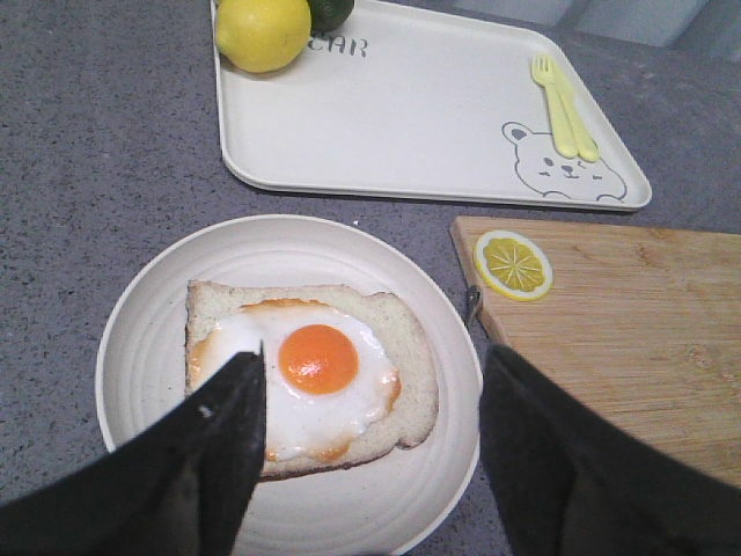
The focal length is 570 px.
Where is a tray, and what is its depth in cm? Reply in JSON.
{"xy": [412, 103], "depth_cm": 50.0}
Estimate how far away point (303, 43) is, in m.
0.459
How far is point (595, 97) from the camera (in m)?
0.610
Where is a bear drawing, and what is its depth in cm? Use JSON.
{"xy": [551, 174], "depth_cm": 49.5}
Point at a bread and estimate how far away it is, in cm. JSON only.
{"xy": [408, 425], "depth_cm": 29.9}
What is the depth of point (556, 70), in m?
0.603
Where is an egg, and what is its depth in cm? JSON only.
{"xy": [330, 375], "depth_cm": 29.1}
